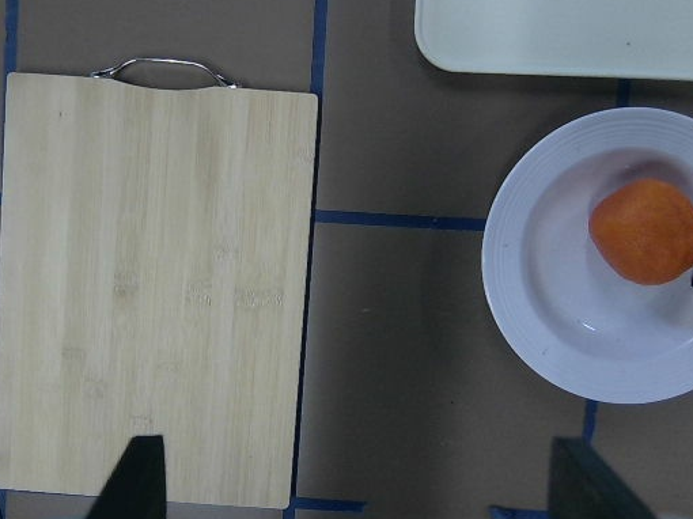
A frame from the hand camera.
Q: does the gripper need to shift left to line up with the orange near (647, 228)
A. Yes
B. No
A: B
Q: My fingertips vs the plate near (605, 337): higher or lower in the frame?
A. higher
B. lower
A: B
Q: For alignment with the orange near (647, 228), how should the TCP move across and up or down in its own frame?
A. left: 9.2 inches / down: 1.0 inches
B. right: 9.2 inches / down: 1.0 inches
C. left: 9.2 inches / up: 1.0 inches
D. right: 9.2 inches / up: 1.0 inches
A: D
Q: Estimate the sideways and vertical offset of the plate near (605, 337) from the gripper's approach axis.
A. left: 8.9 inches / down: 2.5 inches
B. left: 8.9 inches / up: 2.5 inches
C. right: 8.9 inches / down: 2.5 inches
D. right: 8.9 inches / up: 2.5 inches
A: C
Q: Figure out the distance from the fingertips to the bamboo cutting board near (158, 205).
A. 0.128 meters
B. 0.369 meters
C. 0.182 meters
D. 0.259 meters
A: B
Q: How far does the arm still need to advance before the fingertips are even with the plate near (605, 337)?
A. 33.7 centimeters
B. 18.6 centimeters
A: A
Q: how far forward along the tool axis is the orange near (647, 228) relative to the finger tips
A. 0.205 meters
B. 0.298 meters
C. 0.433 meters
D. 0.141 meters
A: B
